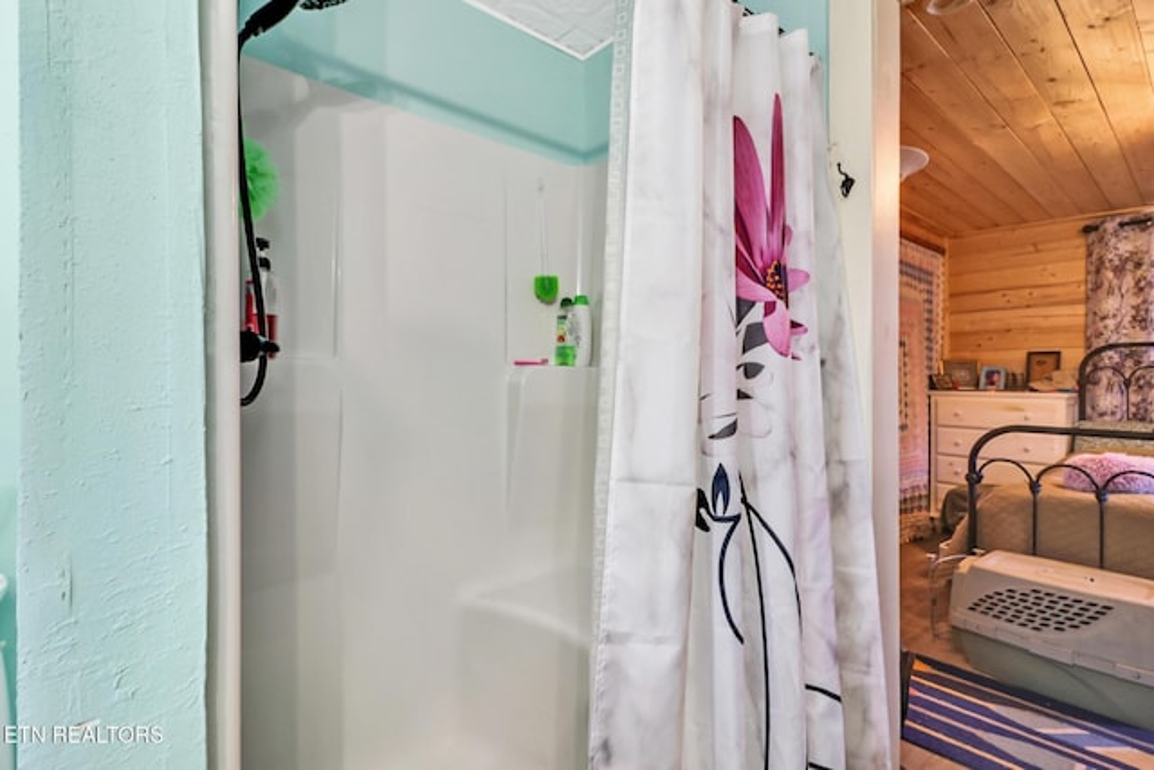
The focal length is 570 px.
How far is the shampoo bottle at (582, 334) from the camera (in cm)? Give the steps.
Endpoints: (580, 293), (583, 366)
Physical size ≈ 18.4 cm
Size in pixels = sqrt((583 - 580)^2 + (366 - 293)^2) = 73 px
Distance = focal length * physical size / size in pixels = 570 * 18.4 / 73 = 143.7 cm
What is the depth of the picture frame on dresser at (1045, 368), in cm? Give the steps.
Endpoints: (1025, 366), (1061, 366)
Physical size ≈ 26.5 cm
Size in pixels = 1061 - 1025 = 36 px
Distance = focal length * physical size / size in pixels = 570 * 26.5 / 36 = 419.6 cm
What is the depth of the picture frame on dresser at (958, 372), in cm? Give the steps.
Endpoints: (943, 374), (978, 374)
Physical size ≈ 28.0 cm
Size in pixels = 978 - 943 = 35 px
Distance = focal length * physical size / size in pixels = 570 * 28.0 / 35 = 456.0 cm
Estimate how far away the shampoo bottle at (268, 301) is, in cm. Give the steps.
Endpoints: (265, 238), (276, 353)
Physical size ≈ 20.2 cm
Size in pixels = sqrt((276 - 265)^2 + (353 - 238)^2) = 116 px
Distance = focal length * physical size / size in pixels = 570 * 20.2 / 116 = 99.3 cm
